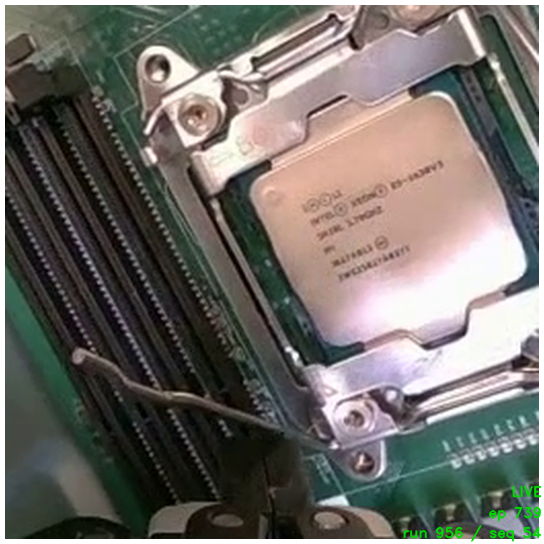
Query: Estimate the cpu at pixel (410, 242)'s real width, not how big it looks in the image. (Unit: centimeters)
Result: 4.3 centimetres
